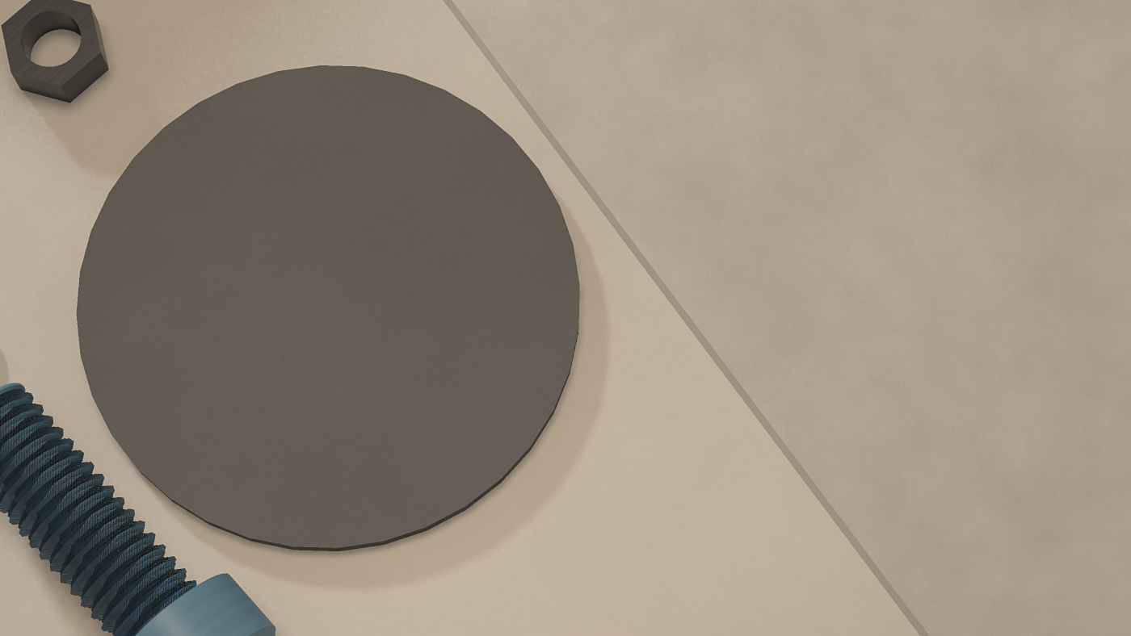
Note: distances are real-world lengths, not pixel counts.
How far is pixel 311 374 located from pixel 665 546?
81 mm

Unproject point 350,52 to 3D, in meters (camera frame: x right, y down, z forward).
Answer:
(-0.047, -0.058, 0.504)

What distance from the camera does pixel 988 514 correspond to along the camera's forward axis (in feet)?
3.640

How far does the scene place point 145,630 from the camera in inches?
17.30

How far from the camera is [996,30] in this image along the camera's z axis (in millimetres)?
1177

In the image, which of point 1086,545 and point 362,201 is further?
point 1086,545

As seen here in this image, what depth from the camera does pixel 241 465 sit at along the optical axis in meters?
0.475

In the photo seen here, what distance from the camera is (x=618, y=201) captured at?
1150 mm

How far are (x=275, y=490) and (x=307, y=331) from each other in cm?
3.4

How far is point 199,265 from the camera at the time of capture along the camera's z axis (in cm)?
48.7

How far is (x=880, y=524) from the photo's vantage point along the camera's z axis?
1.108 metres

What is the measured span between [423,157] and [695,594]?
10.8cm

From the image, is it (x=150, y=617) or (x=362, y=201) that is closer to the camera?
(x=150, y=617)

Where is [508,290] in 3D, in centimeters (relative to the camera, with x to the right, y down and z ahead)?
(-1.2, -0.6, 48.6)

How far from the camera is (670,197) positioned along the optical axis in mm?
1150

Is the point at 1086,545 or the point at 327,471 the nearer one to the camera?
the point at 327,471

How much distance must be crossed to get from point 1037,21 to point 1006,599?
0.295 metres
